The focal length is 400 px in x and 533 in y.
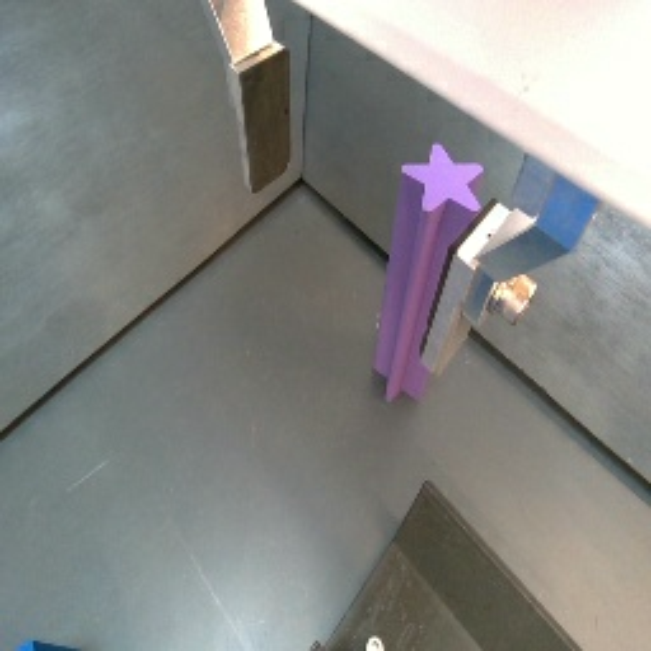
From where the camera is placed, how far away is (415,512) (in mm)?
252

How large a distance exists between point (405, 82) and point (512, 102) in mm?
329

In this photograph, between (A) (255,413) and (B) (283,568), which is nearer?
(B) (283,568)

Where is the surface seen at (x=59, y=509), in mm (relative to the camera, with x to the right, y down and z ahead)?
(-184, 97, 281)

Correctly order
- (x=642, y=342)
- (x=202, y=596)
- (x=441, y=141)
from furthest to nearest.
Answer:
(x=441, y=141), (x=642, y=342), (x=202, y=596)

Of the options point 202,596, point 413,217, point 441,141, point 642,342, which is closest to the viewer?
point 413,217

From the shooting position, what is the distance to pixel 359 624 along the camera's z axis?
0.791 feet

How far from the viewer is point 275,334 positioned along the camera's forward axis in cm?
34.5

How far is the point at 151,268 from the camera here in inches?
13.80

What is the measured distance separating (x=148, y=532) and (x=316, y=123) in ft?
1.062

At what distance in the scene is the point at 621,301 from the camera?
0.282 meters

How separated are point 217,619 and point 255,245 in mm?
244

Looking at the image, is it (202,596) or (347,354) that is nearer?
(202,596)

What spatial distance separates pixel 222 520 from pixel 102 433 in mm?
111

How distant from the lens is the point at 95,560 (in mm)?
265

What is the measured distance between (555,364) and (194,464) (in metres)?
0.278

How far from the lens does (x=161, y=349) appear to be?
339mm

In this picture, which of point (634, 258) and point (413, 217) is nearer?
point (413, 217)

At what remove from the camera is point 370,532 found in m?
0.272

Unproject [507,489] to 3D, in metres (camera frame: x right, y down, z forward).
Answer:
(0.136, 0.087, 0.283)

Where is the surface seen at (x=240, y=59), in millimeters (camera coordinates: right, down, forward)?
(-21, -55, 108)

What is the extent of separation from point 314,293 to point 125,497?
194mm

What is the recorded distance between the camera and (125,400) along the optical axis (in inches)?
12.53
